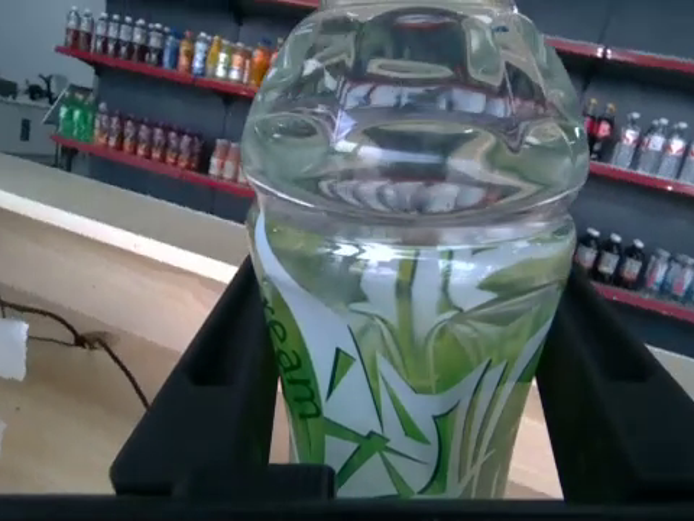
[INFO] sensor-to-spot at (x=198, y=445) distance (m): 0.07
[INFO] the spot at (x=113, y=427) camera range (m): 0.44
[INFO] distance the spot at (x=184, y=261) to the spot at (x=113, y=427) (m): 0.16
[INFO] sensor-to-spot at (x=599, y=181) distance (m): 1.71
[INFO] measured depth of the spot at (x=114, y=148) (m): 2.03
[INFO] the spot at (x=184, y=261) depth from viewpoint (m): 0.45
